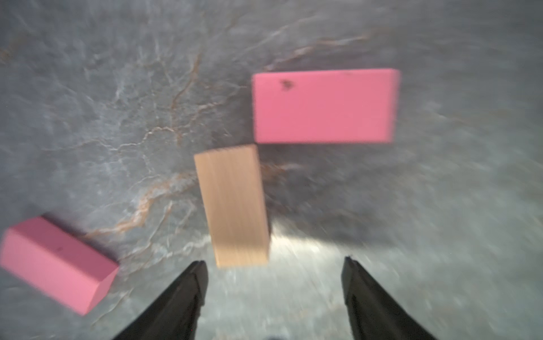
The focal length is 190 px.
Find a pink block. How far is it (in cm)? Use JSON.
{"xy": [315, 106], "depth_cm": 8.5}
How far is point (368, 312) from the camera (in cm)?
7.5
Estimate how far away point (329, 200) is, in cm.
10.8
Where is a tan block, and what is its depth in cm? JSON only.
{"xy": [229, 167], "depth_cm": 9.3}
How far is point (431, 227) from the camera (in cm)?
10.7
